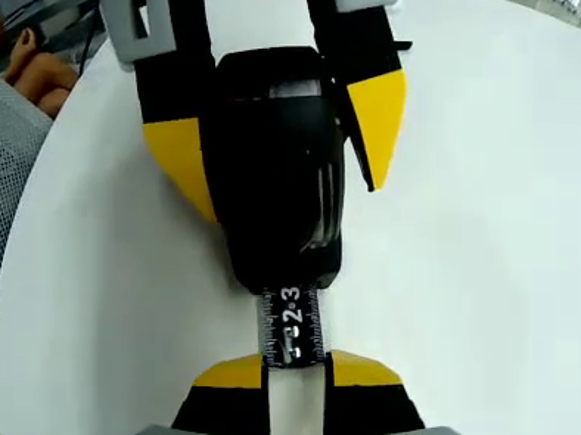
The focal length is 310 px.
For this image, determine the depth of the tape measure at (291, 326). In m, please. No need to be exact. 0.12 meters
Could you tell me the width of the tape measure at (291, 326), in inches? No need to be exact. 1 inch
